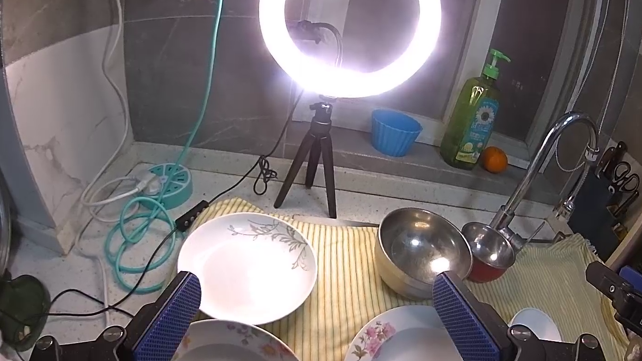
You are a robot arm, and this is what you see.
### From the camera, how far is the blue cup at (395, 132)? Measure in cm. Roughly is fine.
54

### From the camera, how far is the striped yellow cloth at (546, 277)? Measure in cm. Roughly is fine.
42

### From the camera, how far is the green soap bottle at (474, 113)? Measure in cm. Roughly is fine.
52

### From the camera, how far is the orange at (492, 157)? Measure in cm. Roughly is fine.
60

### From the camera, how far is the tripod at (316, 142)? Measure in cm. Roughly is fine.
46

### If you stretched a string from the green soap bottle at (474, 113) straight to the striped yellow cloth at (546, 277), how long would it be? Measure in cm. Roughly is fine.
38

